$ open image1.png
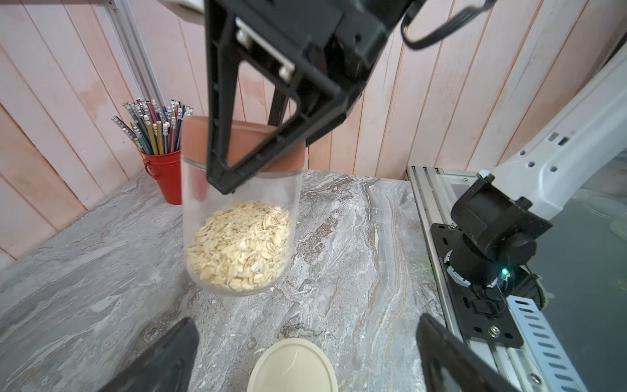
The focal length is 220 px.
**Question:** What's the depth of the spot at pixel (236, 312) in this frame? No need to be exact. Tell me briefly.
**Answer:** About 31 centimeters.

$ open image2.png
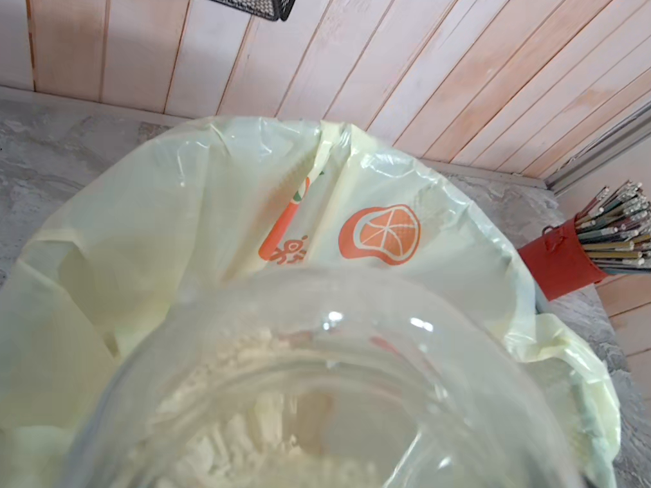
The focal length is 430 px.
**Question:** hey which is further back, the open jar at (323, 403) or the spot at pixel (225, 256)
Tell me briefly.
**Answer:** The spot at pixel (225, 256).

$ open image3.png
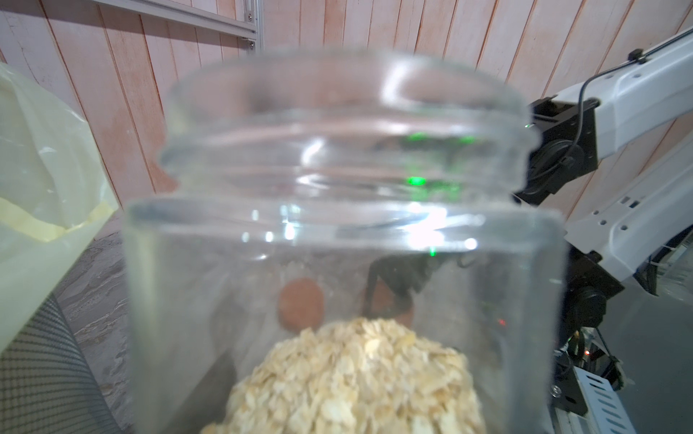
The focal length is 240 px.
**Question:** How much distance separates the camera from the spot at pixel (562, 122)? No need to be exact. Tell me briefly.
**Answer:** That's 22 centimeters.

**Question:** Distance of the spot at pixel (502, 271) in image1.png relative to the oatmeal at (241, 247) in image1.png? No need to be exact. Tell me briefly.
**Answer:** They're about 39 centimeters apart.

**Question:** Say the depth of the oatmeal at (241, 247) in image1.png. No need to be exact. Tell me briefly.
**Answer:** Its depth is about 14 centimeters.

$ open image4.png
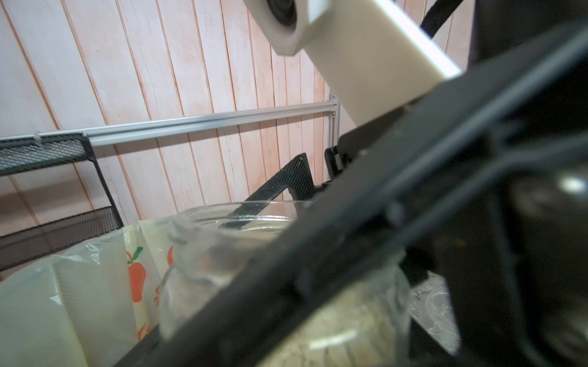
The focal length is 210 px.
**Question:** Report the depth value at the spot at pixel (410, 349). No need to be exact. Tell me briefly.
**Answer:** It's roughly 7 centimeters from the lens.

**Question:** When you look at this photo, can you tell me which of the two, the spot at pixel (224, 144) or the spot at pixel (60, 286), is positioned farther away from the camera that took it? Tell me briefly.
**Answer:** The spot at pixel (224, 144) is more distant.

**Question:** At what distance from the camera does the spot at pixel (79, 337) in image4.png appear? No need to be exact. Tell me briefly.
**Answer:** Depth: 20 centimeters.

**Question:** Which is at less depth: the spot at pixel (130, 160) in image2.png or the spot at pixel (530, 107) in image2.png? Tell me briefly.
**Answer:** That would be the spot at pixel (130, 160) in image2.png.

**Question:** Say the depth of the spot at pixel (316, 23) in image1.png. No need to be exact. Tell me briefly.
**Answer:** Roughly 8 centimeters.

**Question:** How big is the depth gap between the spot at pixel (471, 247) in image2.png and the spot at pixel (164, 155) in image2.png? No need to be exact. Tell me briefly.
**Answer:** Around 8 centimeters, I think.

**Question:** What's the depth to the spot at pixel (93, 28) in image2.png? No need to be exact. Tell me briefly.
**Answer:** About 41 centimeters.

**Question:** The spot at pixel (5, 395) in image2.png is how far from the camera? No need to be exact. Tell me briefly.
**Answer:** About 13 centimeters.

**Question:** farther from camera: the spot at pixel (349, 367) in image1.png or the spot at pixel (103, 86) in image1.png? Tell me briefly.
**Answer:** The farther one is the spot at pixel (103, 86) in image1.png.

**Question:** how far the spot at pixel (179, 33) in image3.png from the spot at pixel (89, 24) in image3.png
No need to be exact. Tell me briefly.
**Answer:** ~16 centimeters

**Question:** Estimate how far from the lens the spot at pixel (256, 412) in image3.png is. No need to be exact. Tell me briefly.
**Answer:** The camera is 7 centimeters from the spot at pixel (256, 412) in image3.png.

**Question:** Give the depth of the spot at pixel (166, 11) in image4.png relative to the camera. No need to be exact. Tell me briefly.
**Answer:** Maybe 41 centimeters.

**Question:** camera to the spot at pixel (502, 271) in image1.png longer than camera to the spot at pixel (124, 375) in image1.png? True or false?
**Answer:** True

